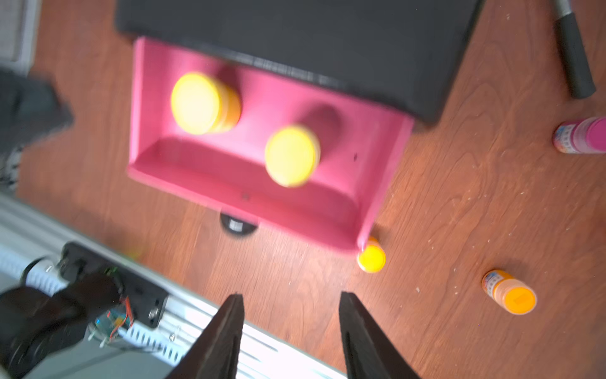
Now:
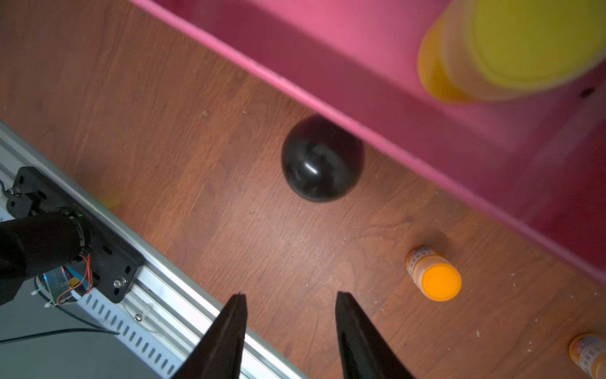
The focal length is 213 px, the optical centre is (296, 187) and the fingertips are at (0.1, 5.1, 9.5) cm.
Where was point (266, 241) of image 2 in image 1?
[253, 257]
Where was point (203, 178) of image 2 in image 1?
[198, 221]
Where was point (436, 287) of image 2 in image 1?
[370, 263]
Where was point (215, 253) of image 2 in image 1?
[218, 274]
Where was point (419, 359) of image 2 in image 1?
[382, 318]
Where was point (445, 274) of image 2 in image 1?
[373, 252]
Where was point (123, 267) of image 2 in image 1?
[153, 301]
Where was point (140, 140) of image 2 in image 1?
[148, 204]
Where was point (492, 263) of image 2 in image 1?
[413, 235]
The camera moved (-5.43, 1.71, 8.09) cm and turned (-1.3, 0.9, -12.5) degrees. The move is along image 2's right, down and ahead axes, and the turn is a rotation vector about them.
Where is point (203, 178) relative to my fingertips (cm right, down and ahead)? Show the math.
In image 1: (198, 221)
Lens distortion: small, but non-square pixels can throw off triangulation
Depth by eye ≈ 23.9 cm
Right of the camera = (x - centre x) · depth / focal length = (203 - 296) · 23.9 / 213 = -10.4 cm
Down from the camera = (y - centre y) · depth / focal length = (178 - 187) · 23.9 / 213 = -1.0 cm
From the fingertips = (right, down, depth) - fingertips = (-10.4, -1.0, 23.9) - (0.1, 5.1, 9.5) = (-10.5, -6.1, 14.4) cm
Would closing now pinch that exact spot? no
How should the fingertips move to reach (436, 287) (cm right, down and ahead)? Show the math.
In image 1: (370, 263)
Lens distortion: small
With the camera's turn undone = (370, 263) rotated by (1.3, -0.9, 12.5) degrees = (348, 271)
Shift in x = 348 - 436 = -88 px
Pixels from centre = 348 - 296 = 52 px
Depth = (focal length · move right - pixels from centre · move ahead) / shift = (213 · (-5.43) - 52 · 8.09) / (-88) = (-1156.59 - 420.68) / (-88) = -1577.27 / (-88) = 17.9 cm
Right of the camera ≈ 11.8 cm
Down from the camera ≈ 7.9 cm
From the fingertips = (right, down, depth) - fingertips = (11.8, 7.9, 17.9) - (0.1, 5.1, 9.5) = (11.7, 2.8, 8.4) cm
Would closing now pinch that exact spot? no
